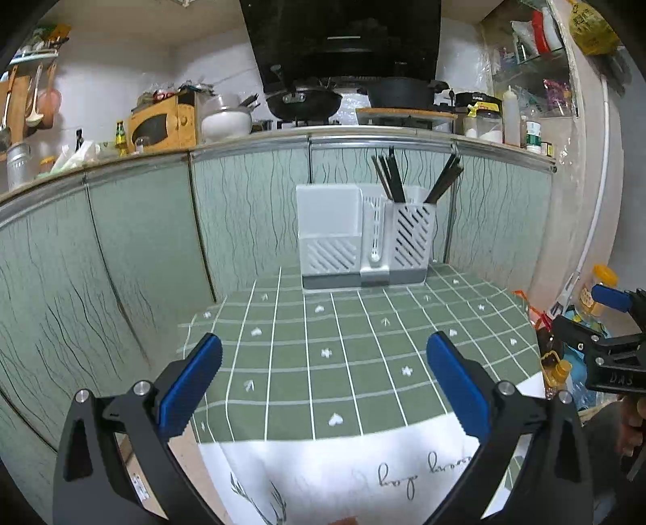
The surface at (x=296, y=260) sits 868 millimetres from the camera.
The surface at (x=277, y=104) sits 822 millimetres from the camera.
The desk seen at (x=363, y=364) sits 294 millimetres from the camera.
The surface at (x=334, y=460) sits 181 millimetres from the camera.
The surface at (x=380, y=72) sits 921 millimetres from the camera.
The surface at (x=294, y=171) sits 732 millimetres from the camera.
